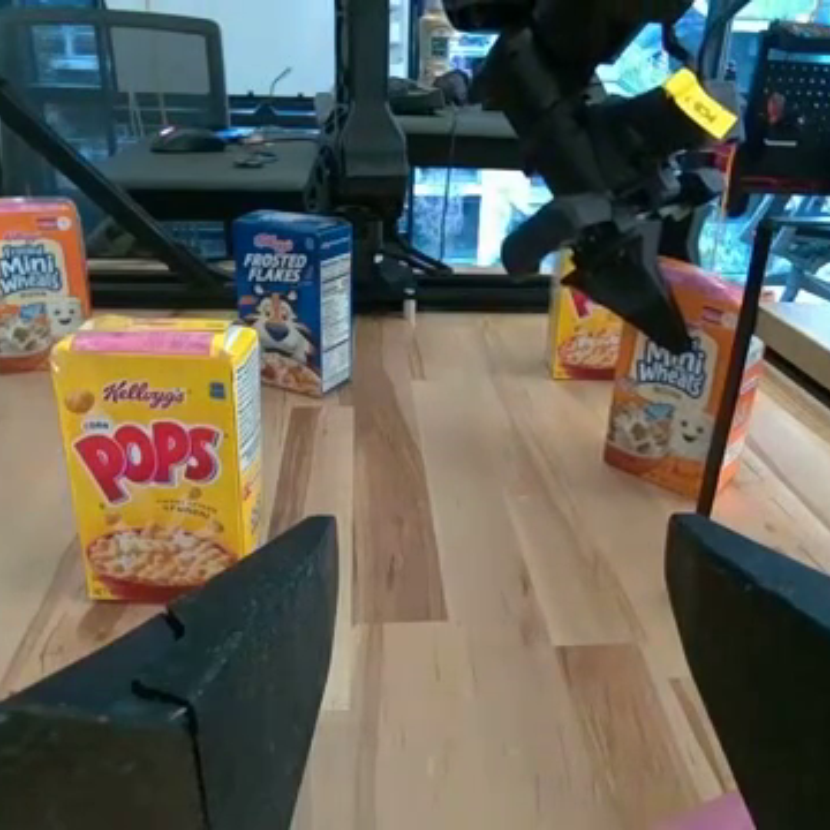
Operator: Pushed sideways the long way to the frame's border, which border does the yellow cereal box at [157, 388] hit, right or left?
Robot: right
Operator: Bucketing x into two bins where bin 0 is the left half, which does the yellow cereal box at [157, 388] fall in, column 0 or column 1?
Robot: column 0
